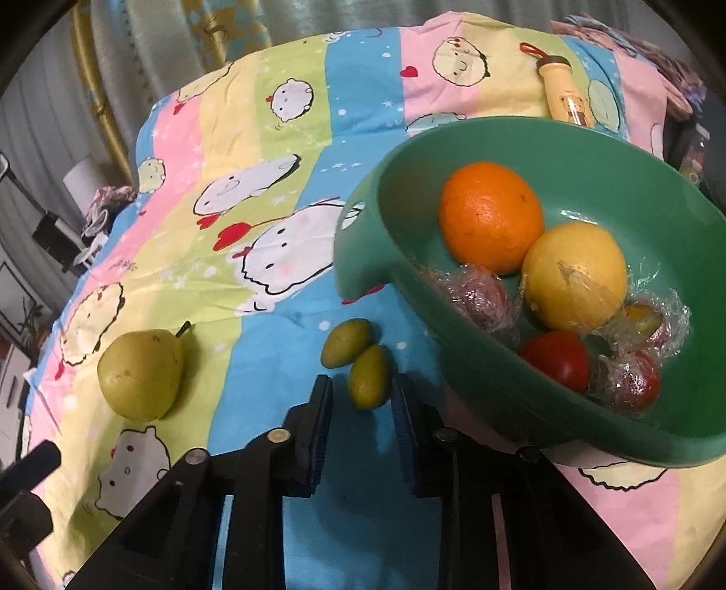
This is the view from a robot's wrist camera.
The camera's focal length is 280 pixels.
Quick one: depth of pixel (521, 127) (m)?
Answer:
0.133 m
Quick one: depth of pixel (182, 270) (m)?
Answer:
0.229 m
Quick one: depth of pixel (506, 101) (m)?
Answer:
0.307 m
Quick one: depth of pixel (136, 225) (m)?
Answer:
0.363 m
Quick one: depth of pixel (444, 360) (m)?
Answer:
0.121 m
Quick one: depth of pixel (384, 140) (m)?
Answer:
0.333 m
